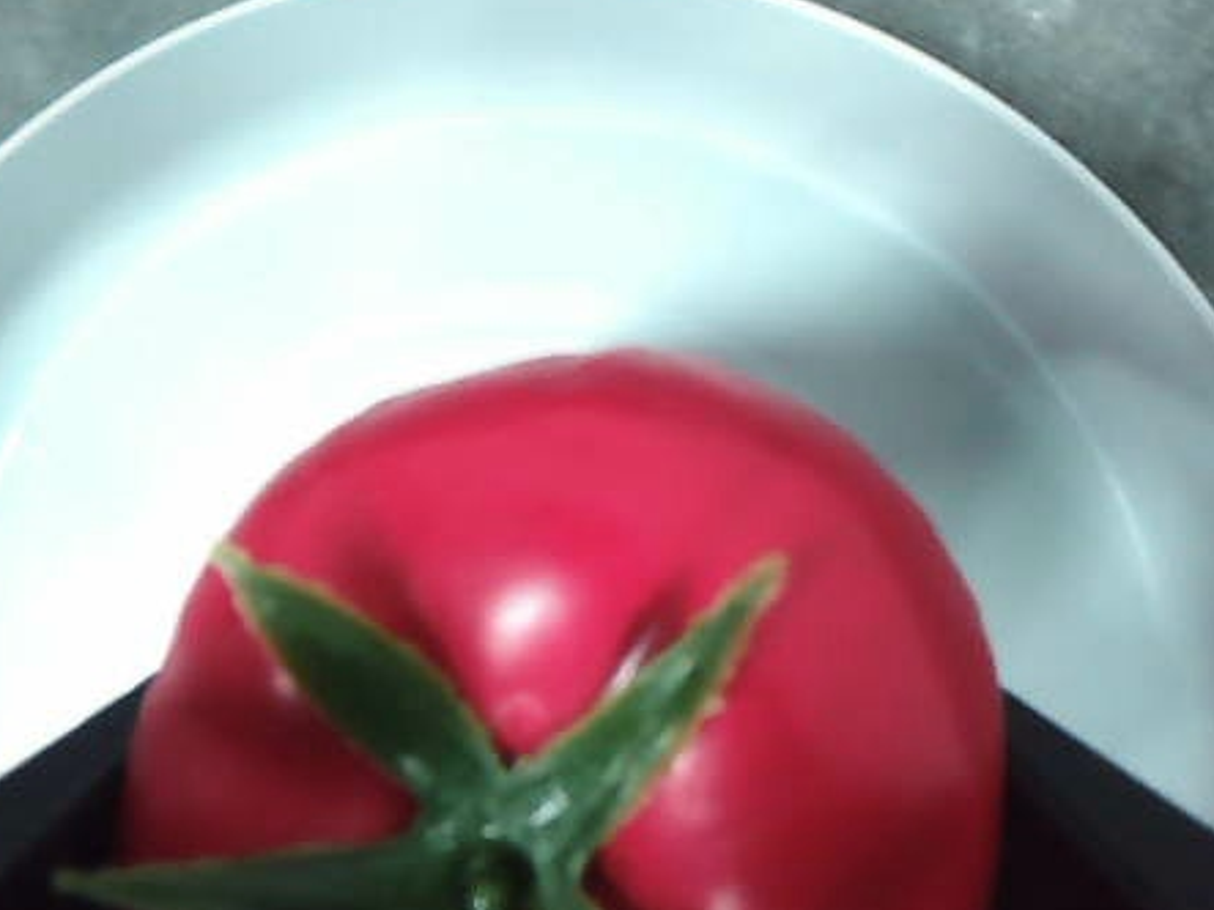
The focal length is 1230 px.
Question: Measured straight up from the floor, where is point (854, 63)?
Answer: 1.5 centimeters

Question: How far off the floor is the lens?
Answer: 15.8 centimeters

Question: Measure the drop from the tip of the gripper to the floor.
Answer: 3.4 centimeters

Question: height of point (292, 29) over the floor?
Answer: 1.6 centimeters

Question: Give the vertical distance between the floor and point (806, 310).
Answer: 0.0 centimeters

